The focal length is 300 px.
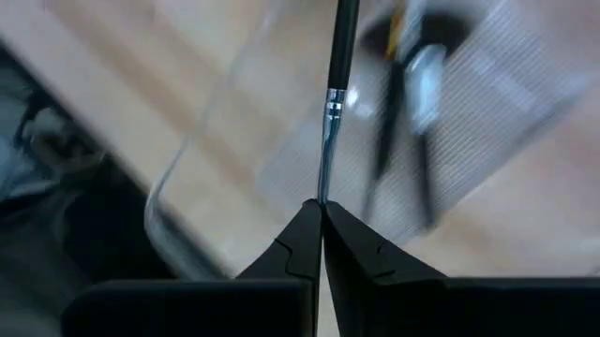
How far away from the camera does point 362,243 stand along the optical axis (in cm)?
7.5

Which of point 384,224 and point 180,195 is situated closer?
point 384,224

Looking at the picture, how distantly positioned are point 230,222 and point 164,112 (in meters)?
0.11

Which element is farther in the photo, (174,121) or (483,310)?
(174,121)

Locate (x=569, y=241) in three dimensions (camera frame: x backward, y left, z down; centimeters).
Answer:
(-19.7, -17.7, 4.8)

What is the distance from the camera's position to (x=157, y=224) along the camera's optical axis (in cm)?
30.0

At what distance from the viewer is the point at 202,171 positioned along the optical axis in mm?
271

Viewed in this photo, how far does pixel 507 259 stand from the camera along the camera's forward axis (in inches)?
8.29

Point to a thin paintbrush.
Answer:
[335,89]

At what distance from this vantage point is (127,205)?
1.004 feet

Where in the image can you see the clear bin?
(202, 160)

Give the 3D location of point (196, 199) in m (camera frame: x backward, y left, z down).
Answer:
(-0.279, 0.094, 0.029)

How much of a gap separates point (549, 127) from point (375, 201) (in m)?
0.12

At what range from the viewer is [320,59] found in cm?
21.9

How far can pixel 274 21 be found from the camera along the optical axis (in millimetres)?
223

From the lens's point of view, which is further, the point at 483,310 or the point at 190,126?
the point at 190,126

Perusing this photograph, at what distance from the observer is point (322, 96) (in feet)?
0.74

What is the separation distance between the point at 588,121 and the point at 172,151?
0.991ft

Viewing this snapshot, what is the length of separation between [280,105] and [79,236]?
286 mm
